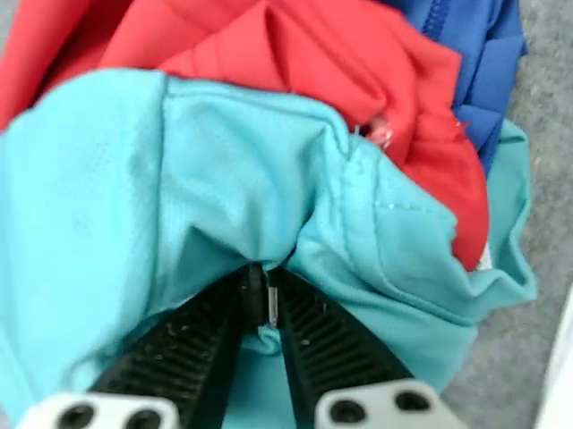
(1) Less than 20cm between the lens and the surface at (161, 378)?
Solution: yes
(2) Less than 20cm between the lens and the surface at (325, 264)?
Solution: yes
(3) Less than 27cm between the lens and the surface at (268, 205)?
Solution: yes
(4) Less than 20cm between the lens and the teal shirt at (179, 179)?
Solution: yes
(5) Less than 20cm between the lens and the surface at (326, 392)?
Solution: yes
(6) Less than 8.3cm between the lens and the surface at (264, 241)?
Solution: no
